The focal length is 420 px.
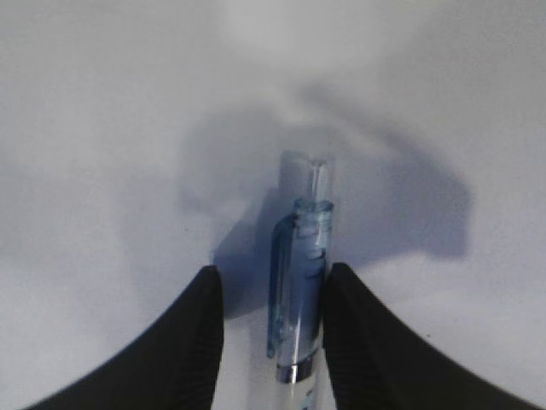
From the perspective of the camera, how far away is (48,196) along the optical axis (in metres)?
0.118

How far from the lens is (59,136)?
113 mm

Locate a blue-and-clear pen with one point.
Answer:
(299, 291)

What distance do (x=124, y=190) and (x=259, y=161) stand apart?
0.127 ft

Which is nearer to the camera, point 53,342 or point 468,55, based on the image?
point 468,55

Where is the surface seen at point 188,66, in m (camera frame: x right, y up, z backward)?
(-0.022, 0.032, -0.109)

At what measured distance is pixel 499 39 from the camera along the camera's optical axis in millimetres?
106

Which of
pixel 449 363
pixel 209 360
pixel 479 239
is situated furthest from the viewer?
pixel 479 239

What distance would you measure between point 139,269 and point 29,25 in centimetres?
7.1

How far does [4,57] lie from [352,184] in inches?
3.83

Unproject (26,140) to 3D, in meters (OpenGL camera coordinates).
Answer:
(-0.067, 0.013, -0.114)

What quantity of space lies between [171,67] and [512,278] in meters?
0.112

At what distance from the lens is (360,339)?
8.2cm

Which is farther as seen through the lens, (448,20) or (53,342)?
(53,342)

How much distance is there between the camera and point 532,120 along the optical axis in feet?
0.363

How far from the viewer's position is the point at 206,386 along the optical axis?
95 millimetres

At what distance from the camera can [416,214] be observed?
0.385ft

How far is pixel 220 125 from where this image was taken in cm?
11.2
